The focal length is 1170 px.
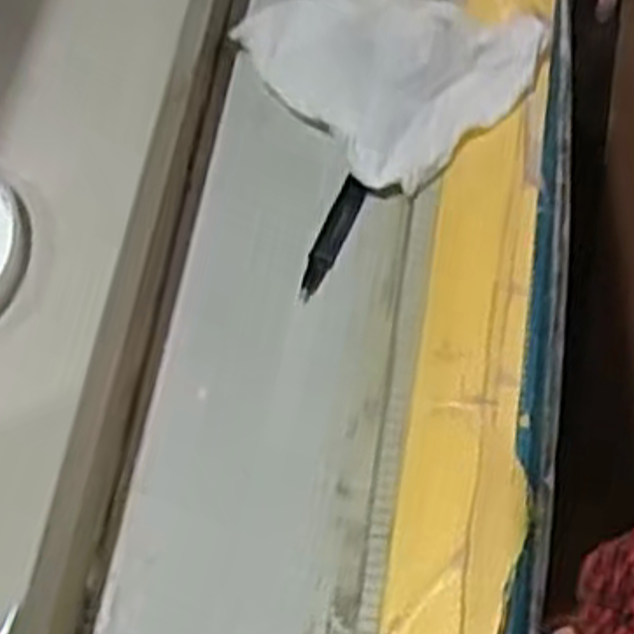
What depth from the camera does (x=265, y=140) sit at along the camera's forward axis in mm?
519

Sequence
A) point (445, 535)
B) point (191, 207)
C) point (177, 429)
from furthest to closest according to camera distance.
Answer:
point (191, 207) > point (177, 429) > point (445, 535)

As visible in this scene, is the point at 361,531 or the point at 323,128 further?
the point at 323,128

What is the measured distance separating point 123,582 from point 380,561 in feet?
0.301

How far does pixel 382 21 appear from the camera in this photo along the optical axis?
19.91 inches

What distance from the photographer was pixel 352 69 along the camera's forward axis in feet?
1.645

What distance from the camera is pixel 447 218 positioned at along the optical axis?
0.482 metres

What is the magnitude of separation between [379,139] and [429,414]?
0.125 meters

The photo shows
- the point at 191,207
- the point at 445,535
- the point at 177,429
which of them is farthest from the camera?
the point at 191,207

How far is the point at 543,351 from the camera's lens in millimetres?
444

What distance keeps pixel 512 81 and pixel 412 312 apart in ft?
0.380

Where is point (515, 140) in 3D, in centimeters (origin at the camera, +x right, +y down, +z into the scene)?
(8.3, -7.3, 49.0)

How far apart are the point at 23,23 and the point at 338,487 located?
0.236m

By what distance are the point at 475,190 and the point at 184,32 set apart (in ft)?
0.435

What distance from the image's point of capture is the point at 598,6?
26.39 inches

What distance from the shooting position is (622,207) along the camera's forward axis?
75.4 cm

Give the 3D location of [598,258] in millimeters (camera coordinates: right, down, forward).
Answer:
(193, -41, 795)

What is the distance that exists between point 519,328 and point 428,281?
4.5cm

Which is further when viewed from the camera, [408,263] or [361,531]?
[408,263]

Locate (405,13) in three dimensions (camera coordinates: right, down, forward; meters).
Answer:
(0.038, -0.127, 0.502)

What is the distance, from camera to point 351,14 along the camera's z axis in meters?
0.521

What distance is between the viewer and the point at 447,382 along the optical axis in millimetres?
436
